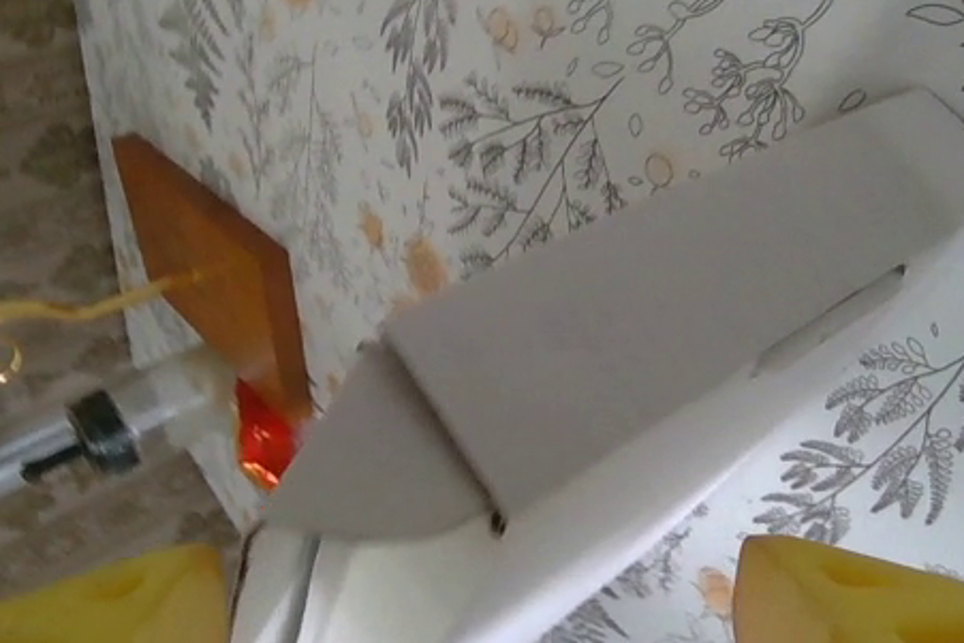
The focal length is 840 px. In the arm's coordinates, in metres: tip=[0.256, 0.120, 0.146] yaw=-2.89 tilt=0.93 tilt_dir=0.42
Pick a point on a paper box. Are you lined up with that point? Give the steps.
Paper box: pixel (535, 421)
Going straight down, the gripper lands at: (626, 486)
Gap right in the image ≈ -0.006 m
Gap up in the image ≈ 0.013 m
Image right, in the arm's axes = (cos(yaw), sin(yaw)) = (cos(-2.89), sin(-2.89)) = (-0.969, -0.249)
Image up, in the arm's axes = (-sin(yaw), cos(yaw)) = (0.249, -0.969)
Move = gap right × image right + gap up × image up = -0.006 × (-0.969, -0.249) + 0.013 × (0.249, -0.969) = (0.009, -0.011) m
Target = tip + move = (0.256, 0.120) + (0.009, -0.011) = (0.265, 0.109) m
Length of the move = √(0.009² + (-0.011)²) = 0.014 m
Lined up (within 0.02 m)? 0.014 < 0.02, so yes
